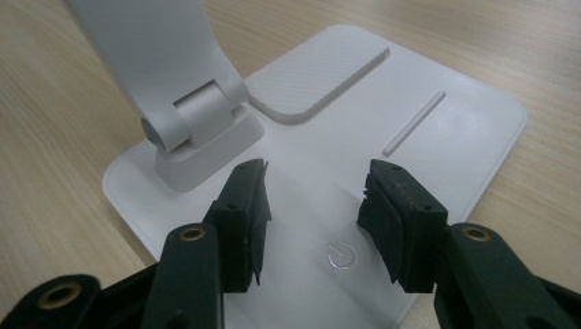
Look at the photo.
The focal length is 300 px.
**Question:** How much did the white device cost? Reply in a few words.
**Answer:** Can't tell from the photo

**Question:** What is the distance between the camera and the power symbol located at [340, 254] (mm)?
**Answer:** The power symbol located at [340, 254] sits about 101 millimetres away.

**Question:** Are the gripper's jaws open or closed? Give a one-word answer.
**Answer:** Open

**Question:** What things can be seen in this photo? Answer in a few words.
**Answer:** A white device with a hinged arm, a wooden surface, black gripper fingers

